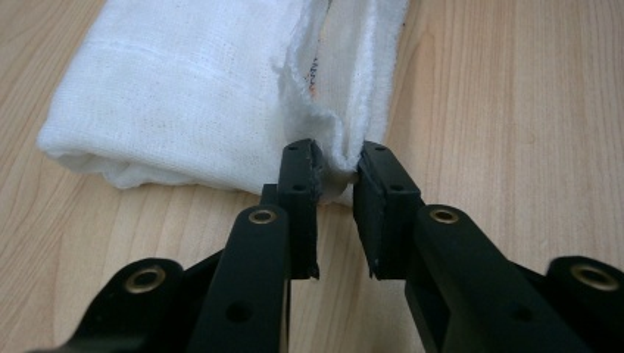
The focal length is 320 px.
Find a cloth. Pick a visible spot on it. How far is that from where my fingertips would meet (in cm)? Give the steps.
Where the fingertips would meet: pixel (340, 182), depth ≈ 11.2 cm
Cloth: pixel (205, 81), depth ≈ 12.1 cm
Ahead = object depth - fingertip depth = 12.1 - 11.2 = 0.9 cm
Right of the fingertips ≈ -5.0 cm
Down from the fingertips ≈ -3.8 cm
Total distance = sqrt(ahead^2 + right^2 + down^2) = sqrt(0.9^2 + (-5.0)^2 + (-3.8)^2) = 6.3 cm
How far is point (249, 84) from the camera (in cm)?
11.9
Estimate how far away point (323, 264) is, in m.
0.119
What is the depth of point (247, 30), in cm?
13.0
